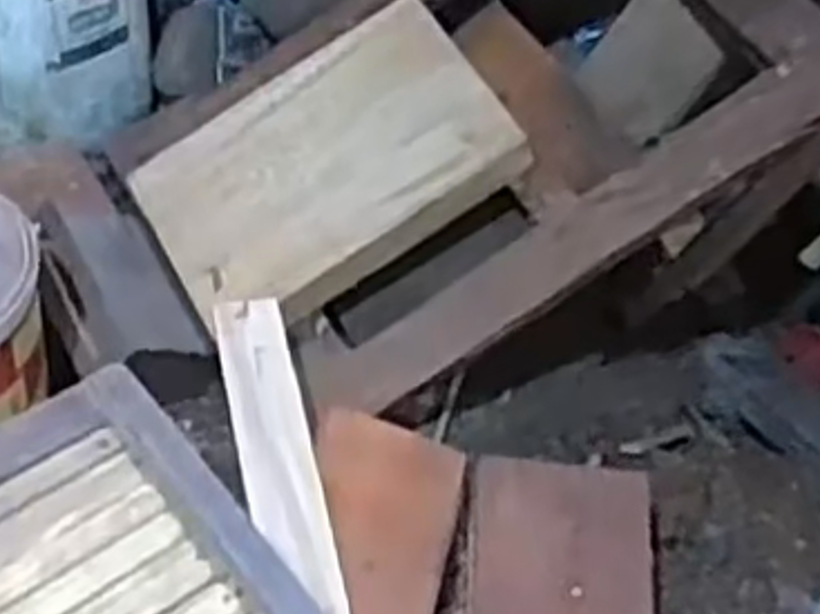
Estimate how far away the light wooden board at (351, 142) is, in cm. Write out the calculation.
Edges: (174, 272), (482, 78)
Actual size ≈ 29.7 cm
Size in the image = √((482 - 174)² + (272 - 78)²) = 364 px
Focal length ≈ 1380 px
Depth = focal length × actual size / size in the image = 1380 × 29.7 / 364 = 112.6 cm
